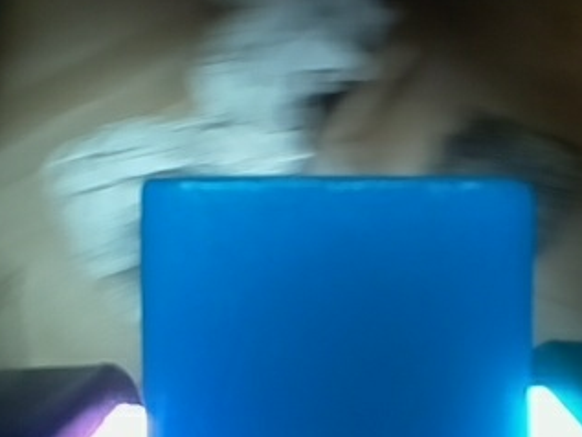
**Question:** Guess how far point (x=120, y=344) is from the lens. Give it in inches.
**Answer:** Relative to the camera, point (x=120, y=344) sits at a depth of 6.3 in.

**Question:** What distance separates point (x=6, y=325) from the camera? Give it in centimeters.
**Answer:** The camera is separated from point (x=6, y=325) by 15.9 cm.

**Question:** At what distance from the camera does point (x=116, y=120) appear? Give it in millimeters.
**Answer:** The camera is separated from point (x=116, y=120) by 164 mm.

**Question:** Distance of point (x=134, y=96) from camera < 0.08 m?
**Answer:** no

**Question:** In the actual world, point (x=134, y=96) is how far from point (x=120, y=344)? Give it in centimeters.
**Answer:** The straight-line distance between point (x=134, y=96) and point (x=120, y=344) is 6.6 cm.

